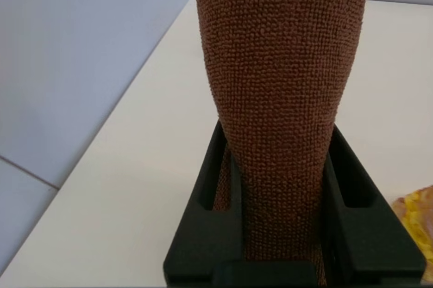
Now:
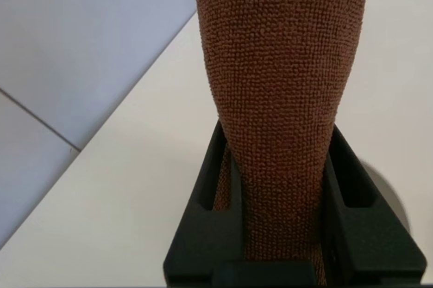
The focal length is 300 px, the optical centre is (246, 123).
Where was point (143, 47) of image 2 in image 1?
[109, 86]
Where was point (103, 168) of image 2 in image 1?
[81, 202]
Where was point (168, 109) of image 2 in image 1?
[137, 142]
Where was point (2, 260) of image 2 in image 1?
out of view
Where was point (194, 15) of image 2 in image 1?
[154, 50]
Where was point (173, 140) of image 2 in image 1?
[144, 170]
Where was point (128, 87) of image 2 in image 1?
[98, 124]
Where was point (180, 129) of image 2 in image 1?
[150, 159]
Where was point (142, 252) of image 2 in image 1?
[125, 275]
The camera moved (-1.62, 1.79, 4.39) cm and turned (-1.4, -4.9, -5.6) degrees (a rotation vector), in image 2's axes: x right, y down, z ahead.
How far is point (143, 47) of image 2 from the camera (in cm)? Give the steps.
Match in image 1: (109, 86)
Lens distortion: small
Without the rotation = (109, 86) rotated by (1.4, 4.9, 5.6) degrees = (143, 68)
Parallax in y = 68 - 47 = 21 px
Pixels from centre = 68 - 123 = -55 px
Depth = (focal length · move down - pixels from centre · move ahead) / parallax = (300 · 1.79 - (-55) · 4.39) / 21 = (537 - (-241.45)) / 21 = 778.45 / 21 = 37.1 cm
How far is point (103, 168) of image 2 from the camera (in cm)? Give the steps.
Match in image 1: (81, 202)
Lens distortion: small
Without the rotation = (81, 202) rotated by (1.4, 4.9, 5.6) degrees = (108, 177)
Parallax in y = 177 - 168 = 9 px, too small to triangulate
Estimated depth ≈ 30.1 cm
